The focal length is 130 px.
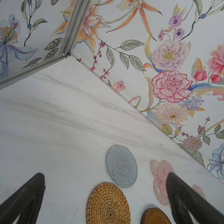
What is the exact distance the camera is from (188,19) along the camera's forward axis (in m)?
0.411

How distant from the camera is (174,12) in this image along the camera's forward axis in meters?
0.411

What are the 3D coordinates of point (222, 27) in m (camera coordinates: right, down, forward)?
(0.342, -0.246, 0.404)

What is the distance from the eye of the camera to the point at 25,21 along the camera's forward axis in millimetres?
302

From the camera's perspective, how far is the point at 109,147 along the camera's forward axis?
14.38 inches

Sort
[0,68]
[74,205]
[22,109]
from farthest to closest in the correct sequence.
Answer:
[0,68] → [22,109] → [74,205]

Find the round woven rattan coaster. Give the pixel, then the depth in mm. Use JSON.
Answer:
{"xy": [108, 203], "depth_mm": 274}

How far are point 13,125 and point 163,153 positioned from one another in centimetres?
49.4

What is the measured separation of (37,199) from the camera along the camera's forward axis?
85 millimetres

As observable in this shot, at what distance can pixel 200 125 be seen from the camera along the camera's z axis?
0.597 meters

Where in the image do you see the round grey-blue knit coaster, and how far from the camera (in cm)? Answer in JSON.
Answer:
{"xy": [121, 165], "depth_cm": 35.0}

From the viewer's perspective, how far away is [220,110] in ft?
1.770

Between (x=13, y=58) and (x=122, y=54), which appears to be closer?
(x=13, y=58)

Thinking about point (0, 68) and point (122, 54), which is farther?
point (122, 54)

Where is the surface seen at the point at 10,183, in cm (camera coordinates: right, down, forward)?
(-16.7, 11.0, 20.1)

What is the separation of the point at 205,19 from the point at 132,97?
0.347 meters

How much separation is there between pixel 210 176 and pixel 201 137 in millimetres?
177

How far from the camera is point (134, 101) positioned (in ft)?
1.998

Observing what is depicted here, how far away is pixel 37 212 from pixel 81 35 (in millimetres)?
566
